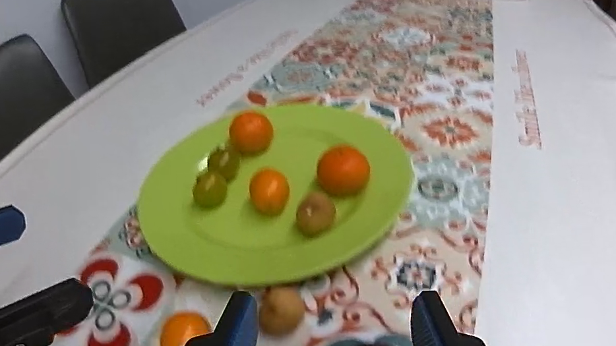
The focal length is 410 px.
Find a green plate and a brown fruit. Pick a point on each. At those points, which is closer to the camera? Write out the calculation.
Green plate: at (222, 258), depth ≈ 25.8 cm
Brown fruit: at (281, 310), depth ≈ 21.6 cm
Comparison: 21.6 < 25.8
Answer: brown fruit
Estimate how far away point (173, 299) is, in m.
0.251
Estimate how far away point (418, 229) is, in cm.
28.7
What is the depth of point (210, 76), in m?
0.535
